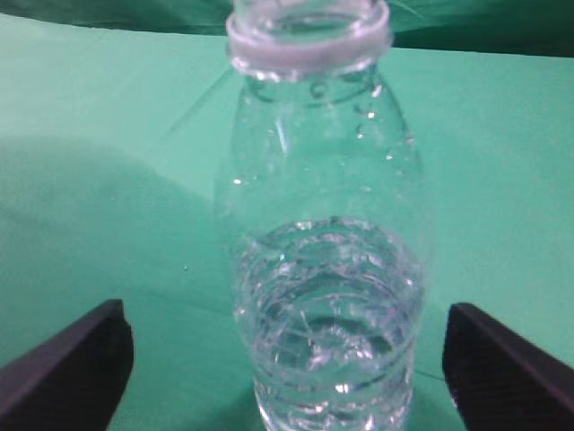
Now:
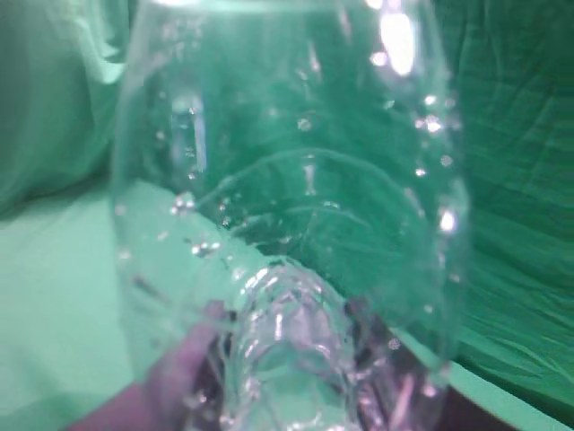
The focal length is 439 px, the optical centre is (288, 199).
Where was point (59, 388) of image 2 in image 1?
out of view
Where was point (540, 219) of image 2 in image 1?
out of view
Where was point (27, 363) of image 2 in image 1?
out of view
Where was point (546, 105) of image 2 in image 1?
out of view
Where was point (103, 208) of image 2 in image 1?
out of view
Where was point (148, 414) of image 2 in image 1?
on the gripper
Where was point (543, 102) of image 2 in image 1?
out of view
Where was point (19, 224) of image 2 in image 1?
out of view
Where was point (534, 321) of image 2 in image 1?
out of view
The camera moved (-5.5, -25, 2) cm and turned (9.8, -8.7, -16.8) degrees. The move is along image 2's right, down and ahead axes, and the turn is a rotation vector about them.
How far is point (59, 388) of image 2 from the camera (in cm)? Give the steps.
In image 1: out of view, so can't triangulate
Depth ≈ 43.2 cm
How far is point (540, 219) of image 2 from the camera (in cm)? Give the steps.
In image 1: out of view, so can't triangulate
Depth ≈ 40.4 cm
